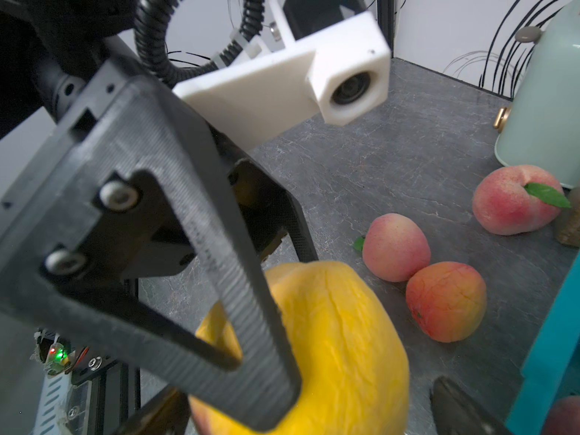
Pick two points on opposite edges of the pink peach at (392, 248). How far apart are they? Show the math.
Physical size ≈ 6.9 cm
Edge pixels: (367, 266), (420, 229)
Size in the image = √((420 - 367)² + (266 - 229)²) = 65 px
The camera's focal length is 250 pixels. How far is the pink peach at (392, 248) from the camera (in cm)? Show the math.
Distance from the camera = focal length · physical size / size in the image = 250 · 6.9 / 65 = 26.5 cm
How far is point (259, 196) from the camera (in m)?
0.135
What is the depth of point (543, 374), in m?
0.147
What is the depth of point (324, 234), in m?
0.374
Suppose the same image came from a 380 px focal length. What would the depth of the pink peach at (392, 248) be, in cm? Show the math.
Distance from the camera = focal length · physical size / size in the image = 380 · 6.9 / 65 = 40.3 cm
